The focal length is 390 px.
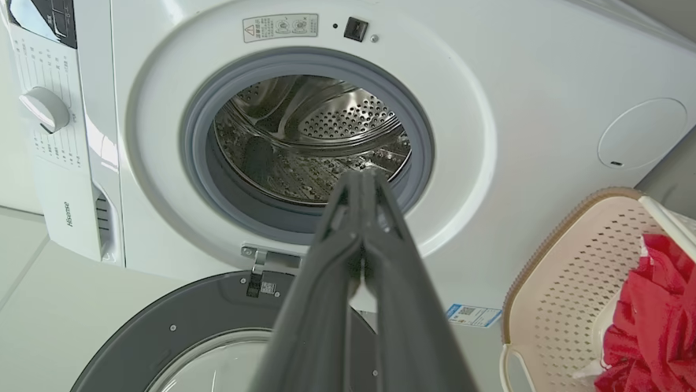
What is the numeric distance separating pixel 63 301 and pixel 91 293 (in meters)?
0.070

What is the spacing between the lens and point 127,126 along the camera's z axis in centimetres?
48.6

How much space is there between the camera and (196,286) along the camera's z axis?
617 millimetres

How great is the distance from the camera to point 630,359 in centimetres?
50.7

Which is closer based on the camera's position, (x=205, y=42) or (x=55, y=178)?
(x=205, y=42)

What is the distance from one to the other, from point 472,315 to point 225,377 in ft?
1.601

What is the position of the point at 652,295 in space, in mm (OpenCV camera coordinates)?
(357, 117, 452)

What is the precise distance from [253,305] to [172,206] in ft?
0.651

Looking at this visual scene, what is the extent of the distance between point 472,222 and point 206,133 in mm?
409

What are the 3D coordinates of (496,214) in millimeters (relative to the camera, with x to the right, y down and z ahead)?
(225, 28, 591)

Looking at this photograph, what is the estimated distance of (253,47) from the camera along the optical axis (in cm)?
43.0

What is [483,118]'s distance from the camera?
490 millimetres

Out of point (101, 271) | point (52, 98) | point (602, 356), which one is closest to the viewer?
point (52, 98)

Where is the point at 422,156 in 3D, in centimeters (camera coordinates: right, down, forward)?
(10.2, -5.6, 53.6)

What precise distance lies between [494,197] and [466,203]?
0.043m

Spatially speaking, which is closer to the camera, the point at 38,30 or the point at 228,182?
the point at 38,30

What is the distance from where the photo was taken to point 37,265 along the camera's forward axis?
117.5 cm

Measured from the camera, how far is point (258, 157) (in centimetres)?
91.4

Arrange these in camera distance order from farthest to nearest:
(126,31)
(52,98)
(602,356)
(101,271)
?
(101,271) > (602,356) > (52,98) > (126,31)

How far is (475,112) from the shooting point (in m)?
0.487

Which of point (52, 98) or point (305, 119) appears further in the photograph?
point (305, 119)

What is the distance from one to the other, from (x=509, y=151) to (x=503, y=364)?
11.96 inches

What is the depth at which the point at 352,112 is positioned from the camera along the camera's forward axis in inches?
36.96
